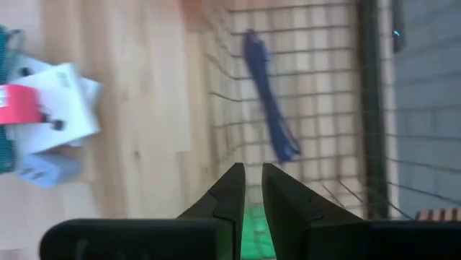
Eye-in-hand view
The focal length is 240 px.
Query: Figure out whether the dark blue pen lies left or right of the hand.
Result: right
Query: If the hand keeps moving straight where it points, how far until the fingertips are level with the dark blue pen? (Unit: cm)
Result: 20.3 centimetres
